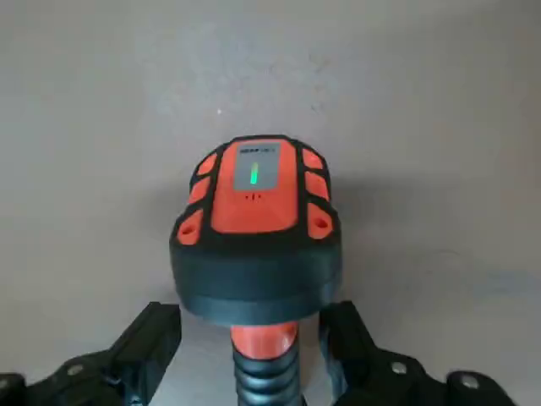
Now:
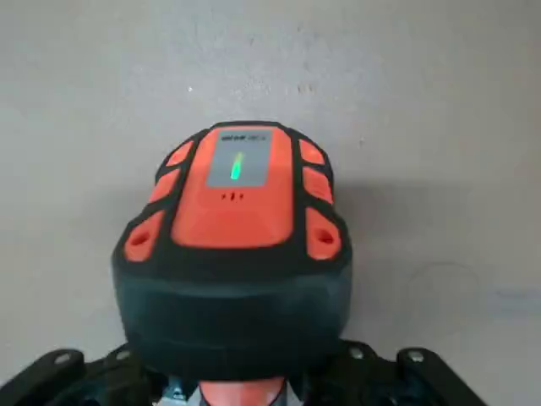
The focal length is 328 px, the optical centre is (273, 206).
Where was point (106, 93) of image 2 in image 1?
[149, 116]
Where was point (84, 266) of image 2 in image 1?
[132, 262]
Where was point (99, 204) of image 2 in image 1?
[144, 209]
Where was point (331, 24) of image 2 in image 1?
[336, 53]
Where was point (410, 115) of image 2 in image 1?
[404, 126]
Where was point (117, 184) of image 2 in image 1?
[160, 192]
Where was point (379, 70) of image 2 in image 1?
[377, 89]
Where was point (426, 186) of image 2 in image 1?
[420, 185]
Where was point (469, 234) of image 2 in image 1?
[458, 224]
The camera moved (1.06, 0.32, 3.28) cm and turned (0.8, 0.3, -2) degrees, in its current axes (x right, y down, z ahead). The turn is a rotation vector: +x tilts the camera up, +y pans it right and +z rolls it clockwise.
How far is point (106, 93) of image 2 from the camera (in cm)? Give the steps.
Same point in image 1: (149, 116)
Lens distortion: small
Corrected for the turn = (149, 116) rotated by (-0.8, -0.3, 2) degrees = (151, 116)
Parallax in x = 151 - 106 = 45 px
Pixels from centre = 151 - 273 = -122 px
Depth = (focal length × move right - pixels from centre × move ahead) / parallax = (328 × 1.06 - (-122) × 3.28) / 45 = (347.68 - (-400.16)) / 45 = 747.84 / 45 = 16.6 cm
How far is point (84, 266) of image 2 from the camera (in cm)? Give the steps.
Same point in image 1: (132, 262)
Lens distortion: small
Corrected for the turn = (132, 262) rotated by (-0.8, -0.3, 2) degrees = (128, 262)
Parallax in x = 128 - 84 = 44 px
Pixels from centre = 128 - 273 = -145 px
Depth = (focal length × move right - pixels from centre × move ahead) / parallax = (328 × 1.06 - (-145) × 3.28) / 44 = (347.68 - (-475.6)) / 44 = 823.28 / 44 = 18.7 cm
